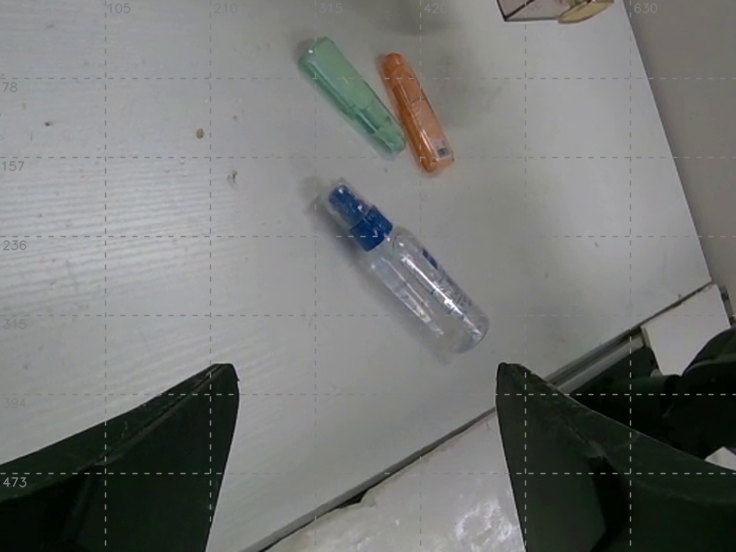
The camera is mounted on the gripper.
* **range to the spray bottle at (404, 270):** 13.3 inches.
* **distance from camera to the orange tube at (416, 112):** 15.1 inches.
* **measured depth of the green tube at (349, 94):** 13.8 inches.
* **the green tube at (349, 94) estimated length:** 3.4 inches.
